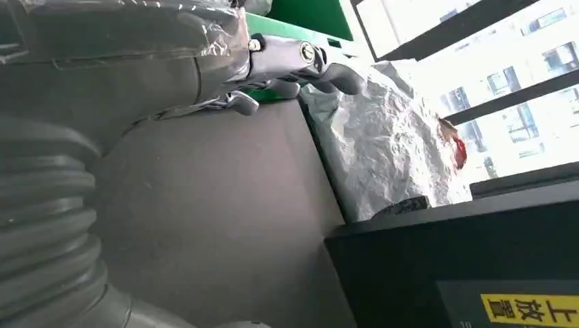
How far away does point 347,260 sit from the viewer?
0.952 ft

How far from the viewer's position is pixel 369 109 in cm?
39.0

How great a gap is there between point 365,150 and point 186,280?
0.843 ft

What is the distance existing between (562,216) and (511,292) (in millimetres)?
65

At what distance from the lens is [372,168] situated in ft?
1.19

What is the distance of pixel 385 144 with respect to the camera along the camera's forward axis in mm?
373

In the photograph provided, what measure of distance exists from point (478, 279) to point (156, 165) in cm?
24.6

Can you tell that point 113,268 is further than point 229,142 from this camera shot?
No

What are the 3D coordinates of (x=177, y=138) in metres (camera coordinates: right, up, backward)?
(-0.081, 0.019, -0.213)

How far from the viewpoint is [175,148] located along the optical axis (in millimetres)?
210

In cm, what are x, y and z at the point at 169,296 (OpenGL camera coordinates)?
(-7.3, -8.0, -17.9)

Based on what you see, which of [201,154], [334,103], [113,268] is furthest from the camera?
[334,103]

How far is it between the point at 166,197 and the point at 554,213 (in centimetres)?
24.9

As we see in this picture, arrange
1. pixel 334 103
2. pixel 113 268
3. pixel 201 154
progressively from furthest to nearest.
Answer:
pixel 334 103 → pixel 201 154 → pixel 113 268

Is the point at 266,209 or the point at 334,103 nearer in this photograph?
the point at 266,209

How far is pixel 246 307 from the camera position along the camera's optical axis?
8.46 inches

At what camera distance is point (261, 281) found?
0.759 ft

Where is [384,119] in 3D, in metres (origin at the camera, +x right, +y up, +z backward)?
(0.124, 0.060, -0.388)

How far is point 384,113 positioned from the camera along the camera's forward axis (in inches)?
15.43

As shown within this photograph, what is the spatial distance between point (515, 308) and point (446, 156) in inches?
11.41

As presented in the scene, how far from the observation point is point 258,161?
26.6cm

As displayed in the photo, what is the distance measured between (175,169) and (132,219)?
0.04 m

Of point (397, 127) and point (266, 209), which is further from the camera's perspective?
point (397, 127)
